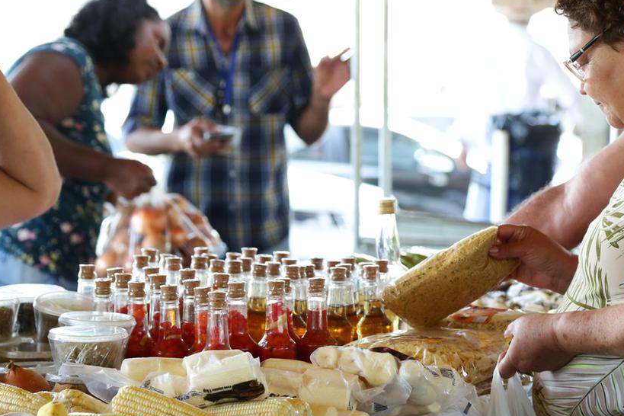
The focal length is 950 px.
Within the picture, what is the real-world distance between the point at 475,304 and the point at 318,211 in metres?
6.67

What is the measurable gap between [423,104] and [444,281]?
9485mm

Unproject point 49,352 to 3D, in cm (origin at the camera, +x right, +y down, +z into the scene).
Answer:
(-52, 29, 190)

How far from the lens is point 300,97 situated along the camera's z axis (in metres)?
4.74

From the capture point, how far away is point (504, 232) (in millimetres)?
2069

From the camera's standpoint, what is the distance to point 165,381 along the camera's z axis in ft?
5.03

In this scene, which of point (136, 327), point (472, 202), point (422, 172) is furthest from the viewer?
point (422, 172)

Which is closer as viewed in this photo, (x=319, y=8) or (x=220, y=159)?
(x=220, y=159)

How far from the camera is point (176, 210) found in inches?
148

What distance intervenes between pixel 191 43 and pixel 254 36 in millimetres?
313

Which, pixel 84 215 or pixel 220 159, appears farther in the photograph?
pixel 220 159

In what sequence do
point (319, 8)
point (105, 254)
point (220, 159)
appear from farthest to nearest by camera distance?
point (319, 8) > point (220, 159) > point (105, 254)

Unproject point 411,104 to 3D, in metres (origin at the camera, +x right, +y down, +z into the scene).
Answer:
(1.19, -1.24, 11.30)

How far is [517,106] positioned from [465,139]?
26.7 inches

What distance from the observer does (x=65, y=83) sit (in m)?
3.53

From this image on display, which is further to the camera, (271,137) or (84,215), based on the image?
(271,137)

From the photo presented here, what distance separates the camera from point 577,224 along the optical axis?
99.1 inches

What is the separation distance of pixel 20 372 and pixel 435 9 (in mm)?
10001

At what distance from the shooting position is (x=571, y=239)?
8.37ft

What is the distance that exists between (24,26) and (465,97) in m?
4.04

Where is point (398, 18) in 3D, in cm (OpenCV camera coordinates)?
(105, -232, 1155)

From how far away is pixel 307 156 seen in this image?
378 inches

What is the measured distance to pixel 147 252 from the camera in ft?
7.88
